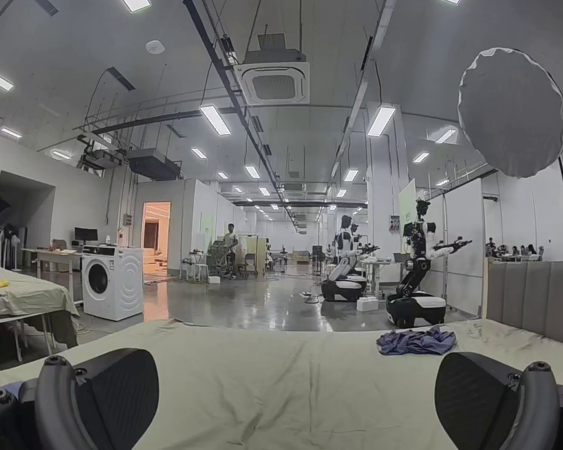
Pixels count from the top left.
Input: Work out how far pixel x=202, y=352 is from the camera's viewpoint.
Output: Pixel x=202, y=352 appears at a camera distance of 85.8 cm.
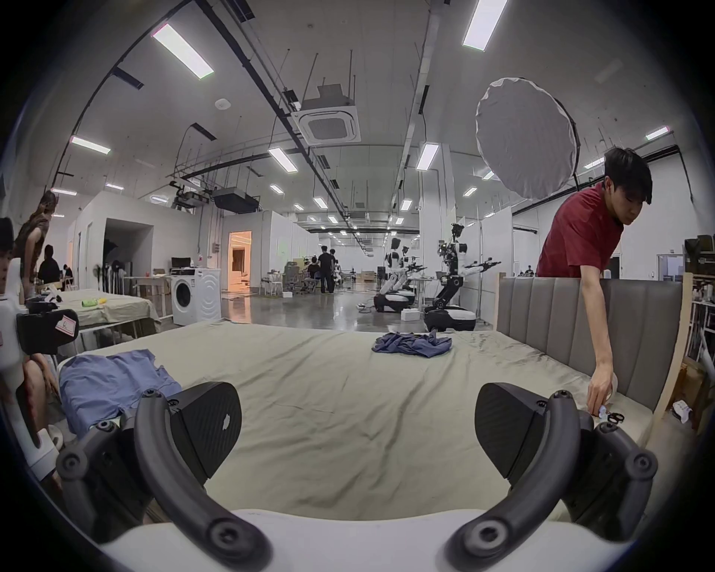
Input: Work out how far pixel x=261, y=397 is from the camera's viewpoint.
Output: Pixel x=261, y=397 appears at a camera distance of 48.0 cm.
